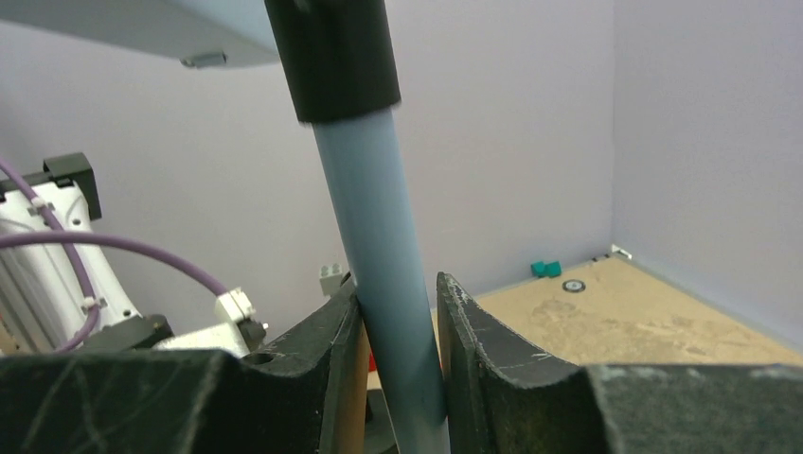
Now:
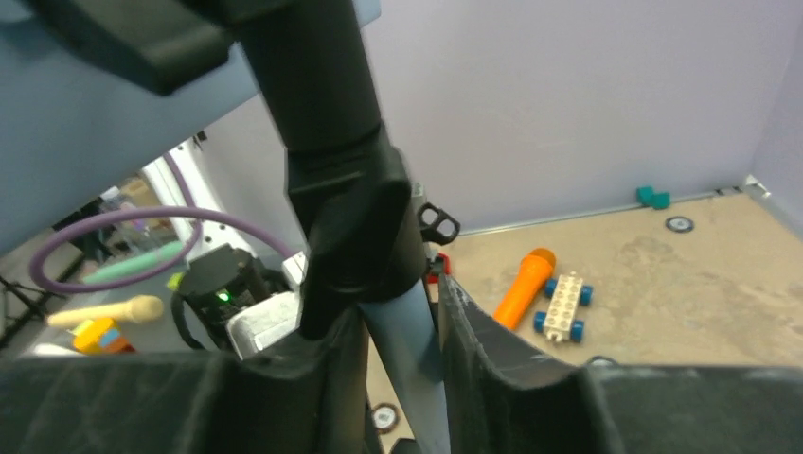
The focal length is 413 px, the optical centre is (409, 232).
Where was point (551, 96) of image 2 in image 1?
[444, 185]
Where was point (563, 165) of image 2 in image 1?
[465, 246]
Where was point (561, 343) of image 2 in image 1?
hidden
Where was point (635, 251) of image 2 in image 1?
[545, 312]
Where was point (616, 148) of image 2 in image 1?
[506, 226]
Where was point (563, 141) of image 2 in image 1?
[461, 224]
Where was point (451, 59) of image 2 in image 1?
hidden
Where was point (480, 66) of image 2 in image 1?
hidden
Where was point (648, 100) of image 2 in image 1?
[522, 184]
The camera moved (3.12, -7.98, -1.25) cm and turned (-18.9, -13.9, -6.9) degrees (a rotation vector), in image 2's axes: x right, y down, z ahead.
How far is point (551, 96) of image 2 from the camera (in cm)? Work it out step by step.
In image 1: (444, 185)
Lens distortion: small
Without the rotation = (444, 185) rotated by (18.9, 13.9, 6.9) degrees = (575, 41)
Disparity in y = 41 - 96 = -55 px
Pixels from centre = 41 - 232 = -191 px
Depth = (focal length · move down - pixels from centre · move ahead) / disparity = (413 · (-7.98) - (-191) · (-1.25)) / (-55) = (-3295.74 - 238.75) / (-55) = -3534.49 / (-55) = 64.3 cm
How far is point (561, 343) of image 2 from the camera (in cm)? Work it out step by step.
In image 1: hidden, so can't triangulate
Estimated depth ≈ 54.7 cm
